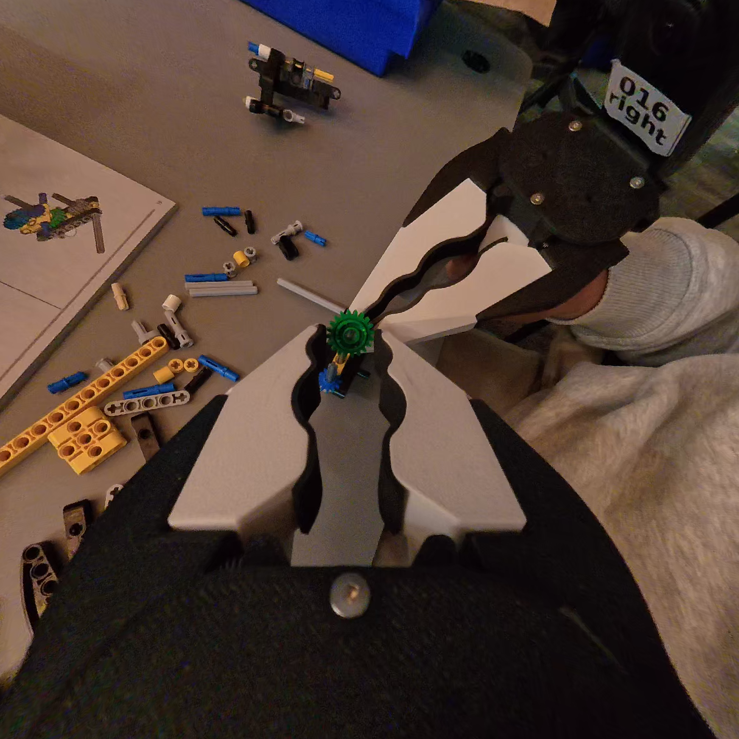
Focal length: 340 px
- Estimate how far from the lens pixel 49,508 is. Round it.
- around 0.15 meters
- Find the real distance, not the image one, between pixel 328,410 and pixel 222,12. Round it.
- around 0.36 meters
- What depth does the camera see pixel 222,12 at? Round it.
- around 0.29 meters
